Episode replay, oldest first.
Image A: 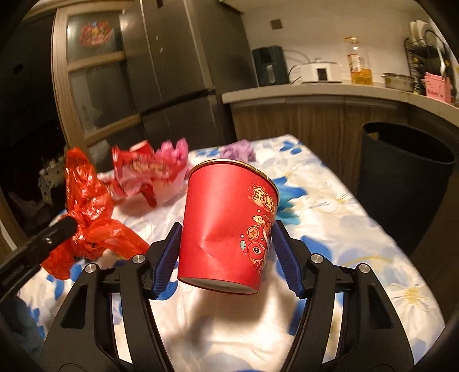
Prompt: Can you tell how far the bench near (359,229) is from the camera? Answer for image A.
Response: 158 millimeters

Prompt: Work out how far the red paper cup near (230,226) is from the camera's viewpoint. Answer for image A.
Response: 97 millimeters

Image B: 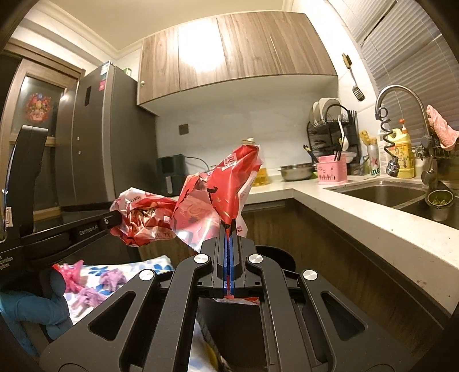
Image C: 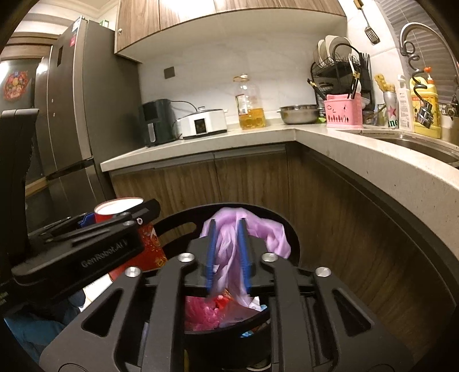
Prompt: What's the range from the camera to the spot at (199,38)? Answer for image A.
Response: 670 millimeters

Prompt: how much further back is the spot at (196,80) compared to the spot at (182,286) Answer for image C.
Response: 1023 millimeters

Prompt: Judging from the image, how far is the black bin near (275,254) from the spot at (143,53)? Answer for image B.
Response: 1677 millimeters

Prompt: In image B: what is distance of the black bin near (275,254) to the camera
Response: 384 millimeters

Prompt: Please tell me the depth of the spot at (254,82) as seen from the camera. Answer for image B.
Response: 1078 millimeters

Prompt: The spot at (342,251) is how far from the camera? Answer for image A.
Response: 139 millimeters

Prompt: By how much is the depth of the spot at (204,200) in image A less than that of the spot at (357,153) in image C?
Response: 102 millimeters

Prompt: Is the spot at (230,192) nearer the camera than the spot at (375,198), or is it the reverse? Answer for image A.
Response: the spot at (230,192)

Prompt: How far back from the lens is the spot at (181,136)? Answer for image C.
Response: 1171 millimeters

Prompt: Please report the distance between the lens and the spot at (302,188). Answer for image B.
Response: 736 millimeters

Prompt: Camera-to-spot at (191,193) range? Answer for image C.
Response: 773 millimeters

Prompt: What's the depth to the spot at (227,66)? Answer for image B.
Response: 1007 millimeters

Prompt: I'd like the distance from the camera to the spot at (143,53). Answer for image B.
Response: 1071 millimeters

